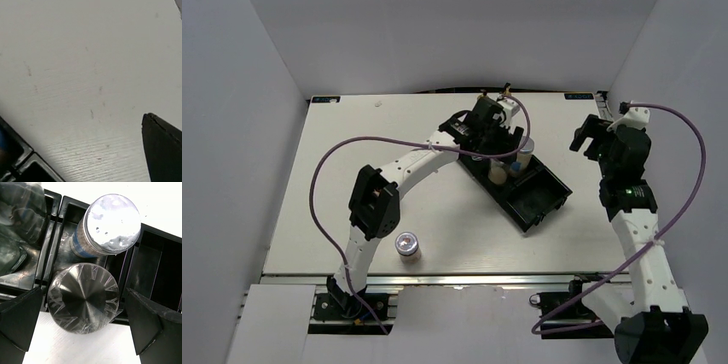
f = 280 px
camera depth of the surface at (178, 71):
0.45 meters.
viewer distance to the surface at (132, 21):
0.50 meters.
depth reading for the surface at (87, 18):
0.51 meters.
